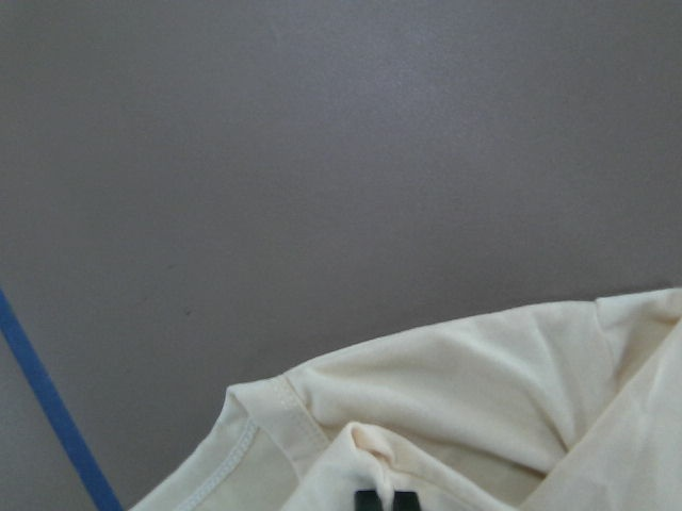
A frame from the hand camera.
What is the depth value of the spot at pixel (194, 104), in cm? 21.9 centimeters
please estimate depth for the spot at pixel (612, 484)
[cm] 15.2 centimeters
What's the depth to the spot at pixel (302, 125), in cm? 20.6 centimeters
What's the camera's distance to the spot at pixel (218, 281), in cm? 20.5 centimeters
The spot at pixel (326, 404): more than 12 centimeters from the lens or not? yes
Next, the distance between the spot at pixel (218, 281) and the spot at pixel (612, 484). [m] 0.157 meters
